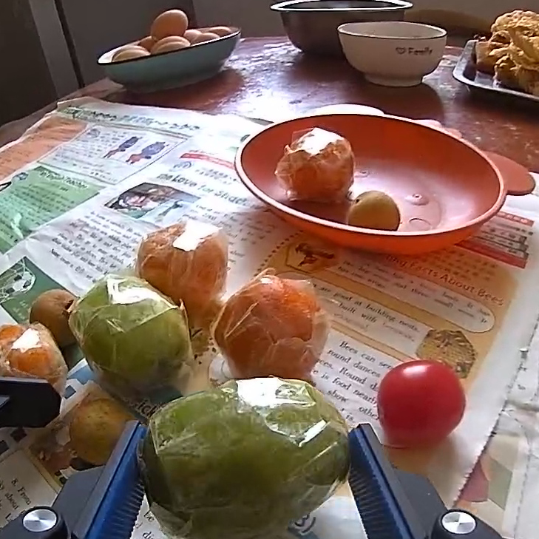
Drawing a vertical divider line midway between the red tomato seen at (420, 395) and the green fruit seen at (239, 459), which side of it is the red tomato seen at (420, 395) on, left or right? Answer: right
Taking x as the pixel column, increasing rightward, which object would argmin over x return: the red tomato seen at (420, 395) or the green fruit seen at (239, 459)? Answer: the green fruit
